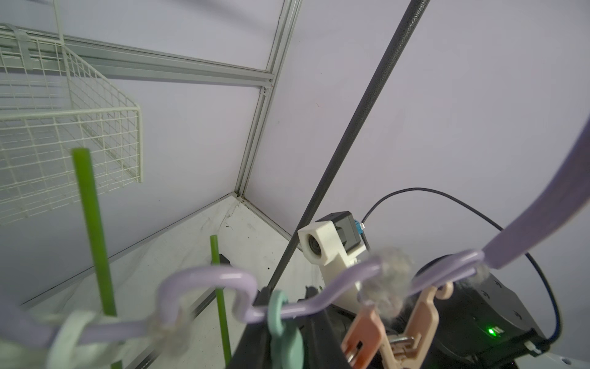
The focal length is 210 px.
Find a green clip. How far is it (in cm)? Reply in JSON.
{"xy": [287, 340], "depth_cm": 7.3}
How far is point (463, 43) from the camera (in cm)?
39.6
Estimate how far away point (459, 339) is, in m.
0.16
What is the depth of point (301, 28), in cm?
53.1
